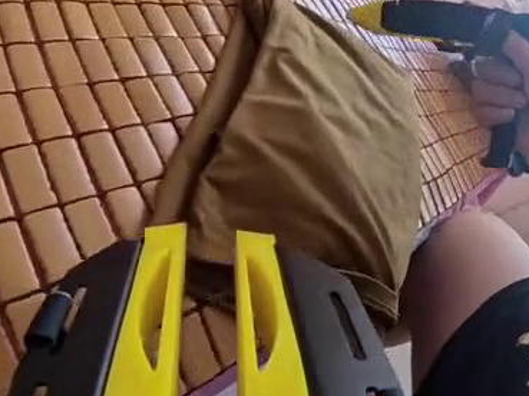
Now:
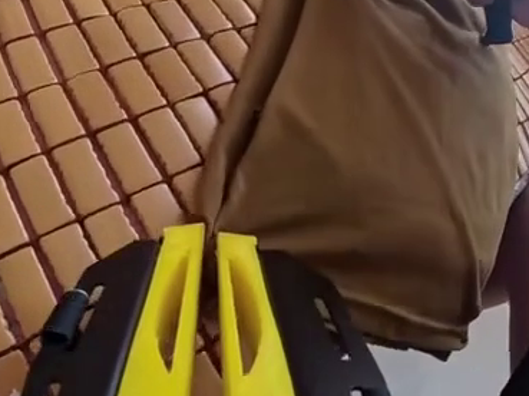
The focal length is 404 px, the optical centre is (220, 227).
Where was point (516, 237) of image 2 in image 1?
[418, 277]
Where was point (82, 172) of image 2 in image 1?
[66, 166]
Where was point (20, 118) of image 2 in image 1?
[15, 110]
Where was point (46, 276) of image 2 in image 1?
[27, 249]
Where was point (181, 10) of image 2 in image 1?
[158, 48]
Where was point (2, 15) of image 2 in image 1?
[7, 18]
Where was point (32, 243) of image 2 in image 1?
[16, 218]
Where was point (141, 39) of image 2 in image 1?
[123, 65]
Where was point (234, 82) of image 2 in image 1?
[194, 112]
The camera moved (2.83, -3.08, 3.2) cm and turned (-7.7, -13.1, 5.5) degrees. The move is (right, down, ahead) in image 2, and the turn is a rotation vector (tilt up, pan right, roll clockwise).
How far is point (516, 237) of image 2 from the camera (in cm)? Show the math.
In image 1: (418, 277)
Lens distortion: too large to triangulate
Estimated depth ≈ 34.0 cm
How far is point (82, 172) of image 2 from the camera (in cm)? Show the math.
In image 1: (66, 166)
Lens distortion: too large to triangulate
Estimated depth ≈ 19.4 cm
